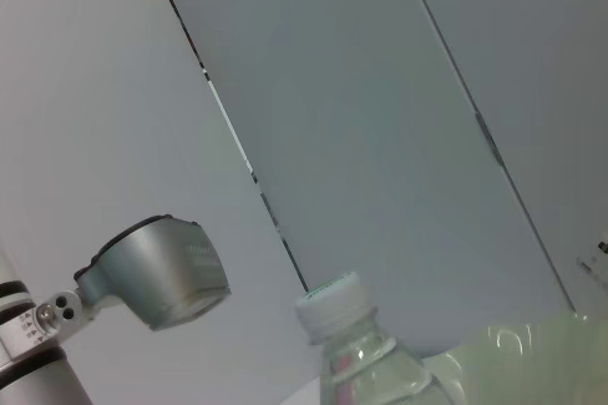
Along whichever side is longest, how long is the bottle cap? I need it in centimeters. Round it.
3 cm.
Quick one: is the bottle cap under 4 cm wide?
A: No
B: Yes
B
